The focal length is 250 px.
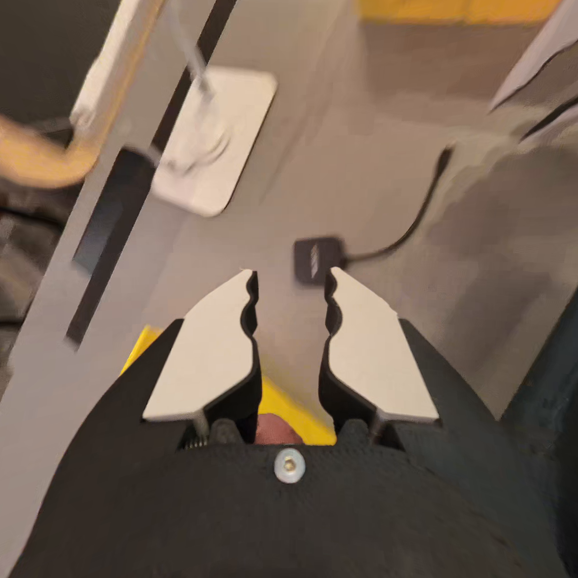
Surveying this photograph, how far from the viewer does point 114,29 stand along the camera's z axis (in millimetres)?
223

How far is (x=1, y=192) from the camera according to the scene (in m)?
2.031

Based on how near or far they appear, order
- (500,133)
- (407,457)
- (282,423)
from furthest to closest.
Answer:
(500,133) > (282,423) > (407,457)

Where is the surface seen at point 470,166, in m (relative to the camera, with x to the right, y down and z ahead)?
(0.198, -0.133, 0.272)

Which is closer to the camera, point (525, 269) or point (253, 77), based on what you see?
point (525, 269)

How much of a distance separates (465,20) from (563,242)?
10.79 inches

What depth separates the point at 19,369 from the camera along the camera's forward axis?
523mm

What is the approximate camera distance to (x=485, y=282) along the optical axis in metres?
0.254

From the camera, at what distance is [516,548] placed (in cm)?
4.1

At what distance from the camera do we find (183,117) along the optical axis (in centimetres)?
42.9

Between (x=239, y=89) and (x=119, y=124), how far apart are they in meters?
0.273

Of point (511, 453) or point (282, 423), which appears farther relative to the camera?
point (282, 423)

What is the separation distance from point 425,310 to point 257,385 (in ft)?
0.832

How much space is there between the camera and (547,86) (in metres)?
0.255

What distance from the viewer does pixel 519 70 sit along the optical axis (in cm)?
17.1

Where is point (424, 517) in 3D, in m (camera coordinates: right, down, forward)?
(0.023, 0.039, 0.042)

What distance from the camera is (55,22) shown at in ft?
0.718

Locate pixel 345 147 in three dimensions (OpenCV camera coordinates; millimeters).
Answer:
(74, -182, 326)

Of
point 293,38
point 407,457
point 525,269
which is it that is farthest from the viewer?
point 293,38

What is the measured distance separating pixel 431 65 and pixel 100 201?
0.573 metres

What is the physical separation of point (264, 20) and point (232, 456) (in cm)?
57.3

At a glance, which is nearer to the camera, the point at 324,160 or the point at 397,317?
the point at 397,317

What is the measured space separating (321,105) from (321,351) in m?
0.331
